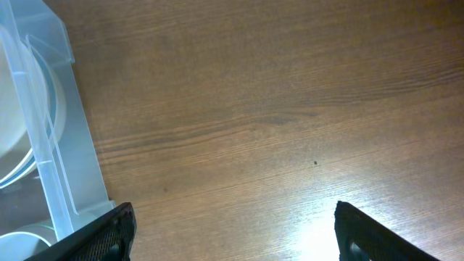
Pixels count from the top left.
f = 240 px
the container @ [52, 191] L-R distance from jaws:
6.4 inches left.
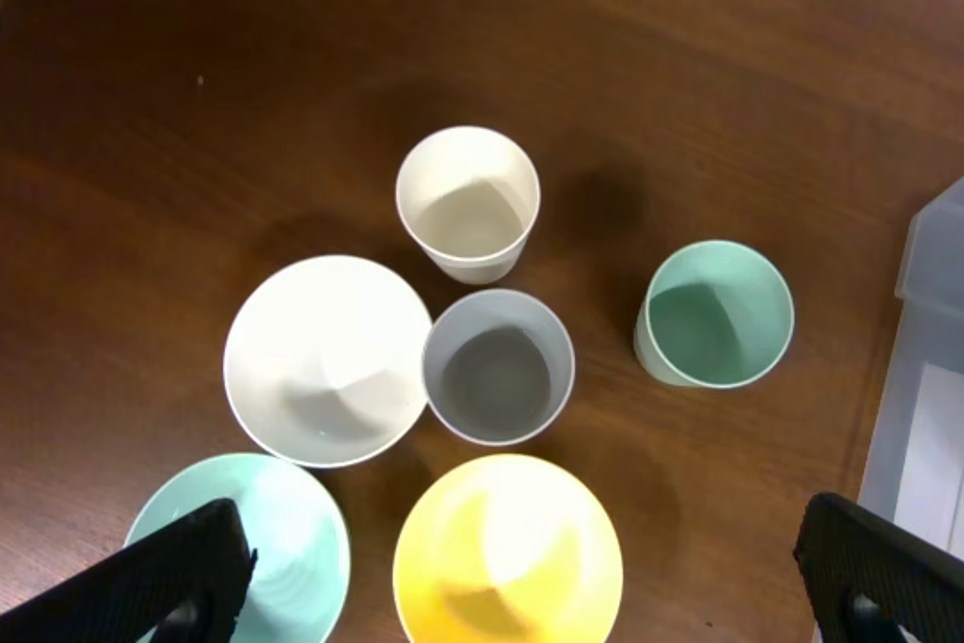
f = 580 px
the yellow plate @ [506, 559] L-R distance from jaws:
0.5 inches left.
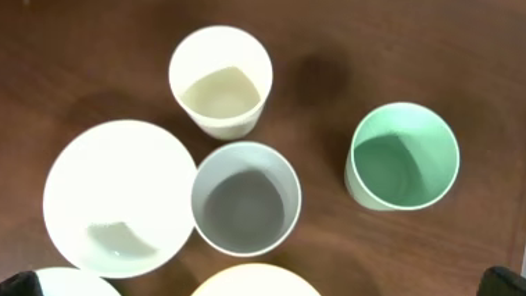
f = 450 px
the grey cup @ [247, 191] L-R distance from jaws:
0.6 inches left.
